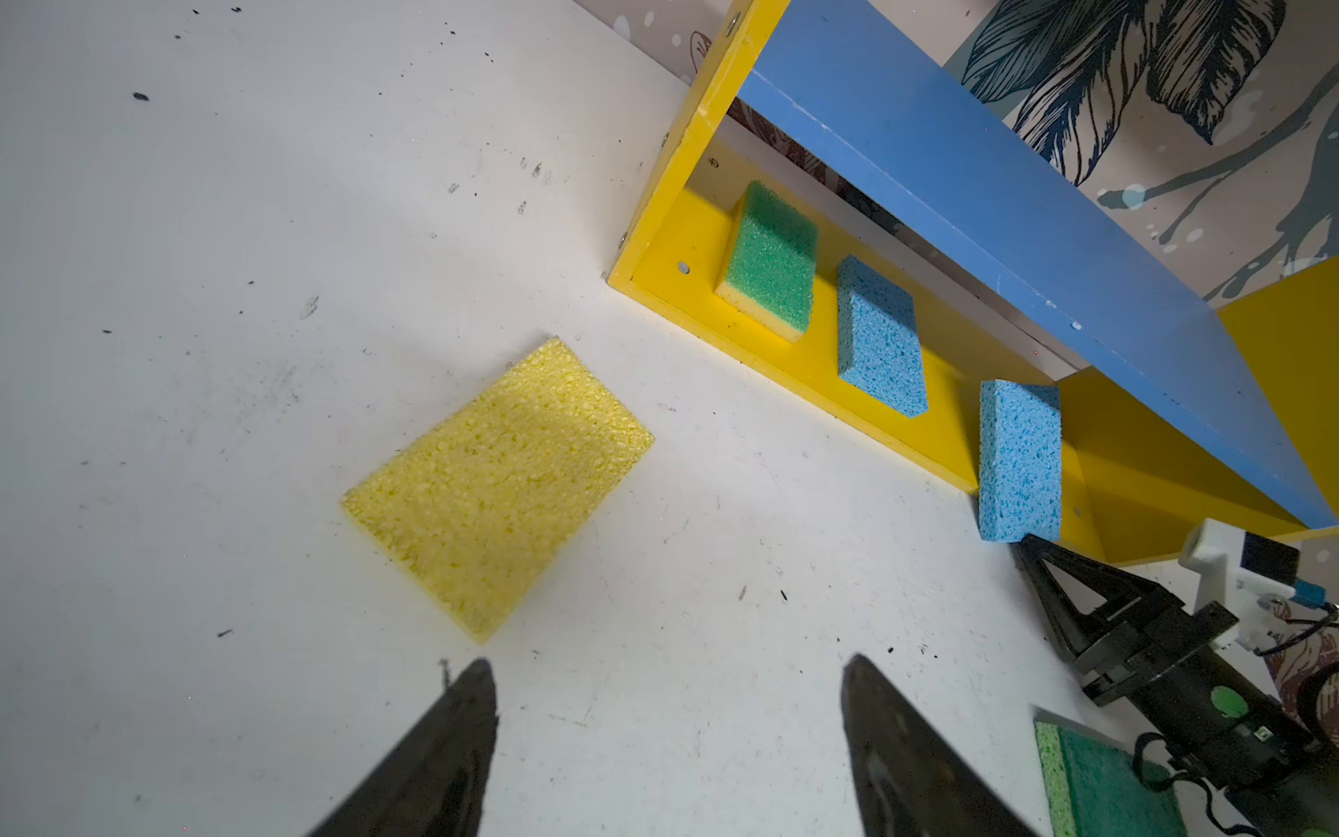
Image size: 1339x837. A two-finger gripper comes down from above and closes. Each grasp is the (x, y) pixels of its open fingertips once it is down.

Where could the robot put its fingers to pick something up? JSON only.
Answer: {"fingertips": [[450, 404], [587, 543]]}

